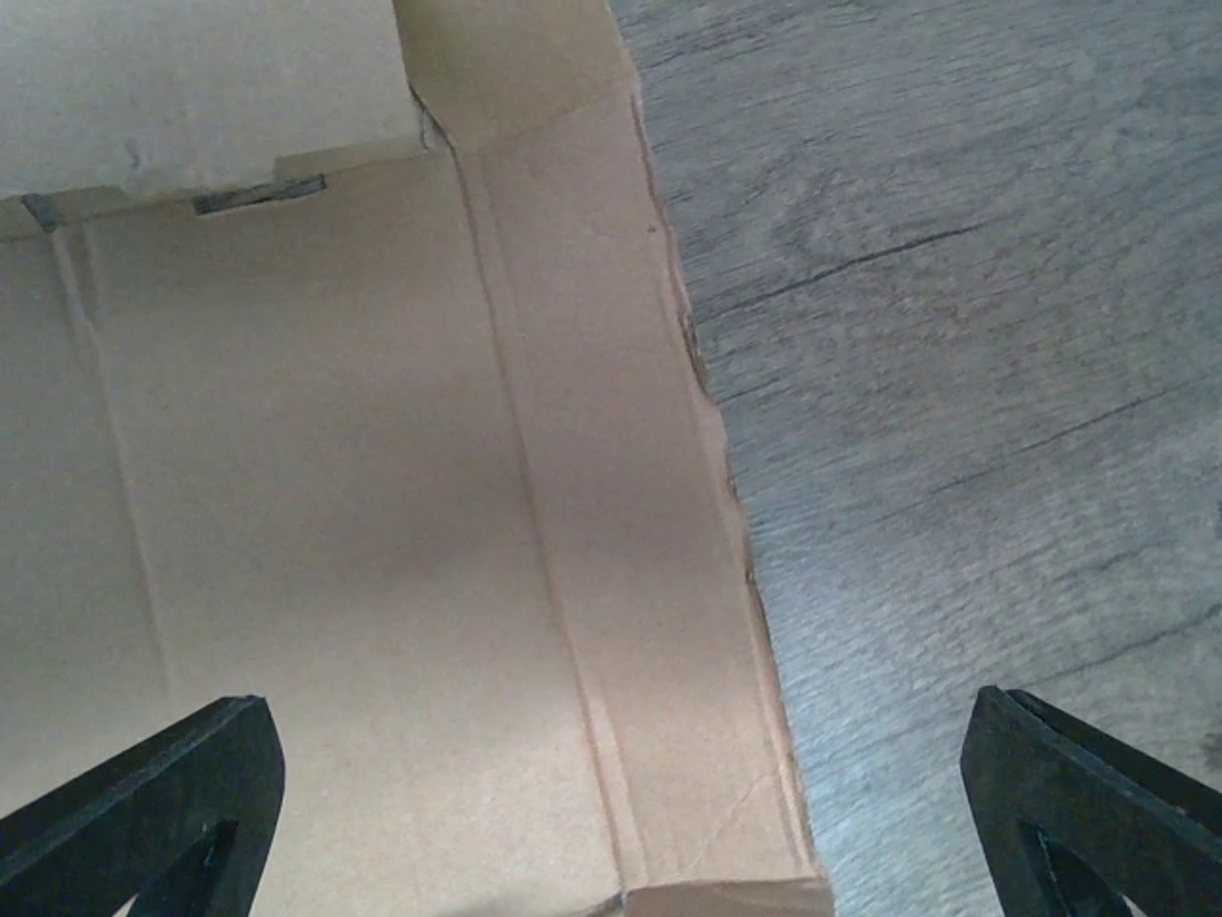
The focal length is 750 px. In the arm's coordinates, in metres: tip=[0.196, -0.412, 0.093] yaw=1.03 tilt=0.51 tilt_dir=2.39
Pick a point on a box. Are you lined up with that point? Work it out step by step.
Box: at (367, 447)
Where the gripper would land: (582, 635)
Error right in the image ≈ -0.050 m
Error up in the image ≈ 0.044 m
Image right, in the arm's axes = (cos(yaw), sin(yaw)) = (cos(1.03), sin(1.03)) = (0.515, 0.857)
Image up, in the arm's axes = (-sin(yaw), cos(yaw)) = (-0.857, 0.515)
Move = error right × image right + error up × image up = -0.050 × (0.515, 0.857) + 0.044 × (-0.857, 0.515) = (-0.063, -0.020) m
New position = tip + move = (0.196, -0.412) + (-0.063, -0.020) = (0.133, -0.432) m
Length of the move = √((-0.063)² + (-0.020)²) = 0.066 m
Lined up (within 0.02 m)? 0.066 ≥ 0.02, so no
